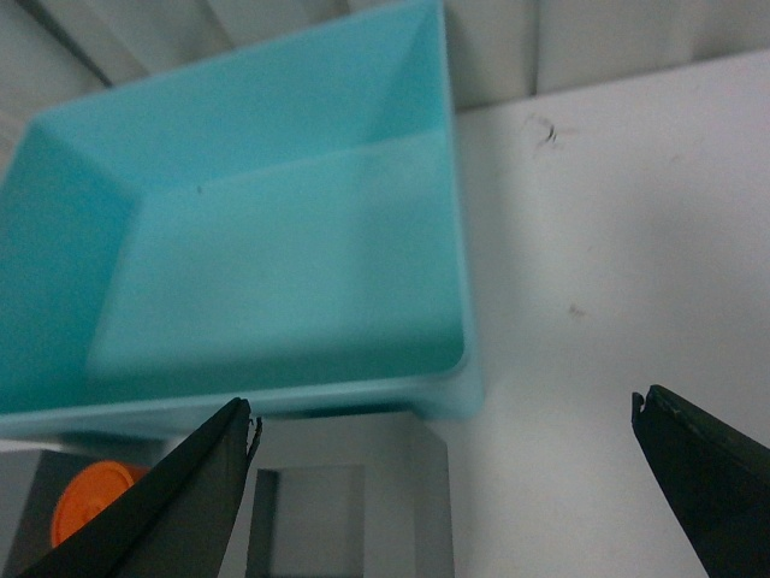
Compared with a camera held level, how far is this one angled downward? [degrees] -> 59°.
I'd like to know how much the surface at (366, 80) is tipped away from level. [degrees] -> 89°.
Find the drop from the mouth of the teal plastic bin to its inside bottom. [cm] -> 10 centimetres.
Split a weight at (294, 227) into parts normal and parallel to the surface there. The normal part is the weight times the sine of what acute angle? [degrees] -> 88°.
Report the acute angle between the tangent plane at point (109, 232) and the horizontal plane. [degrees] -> 85°.
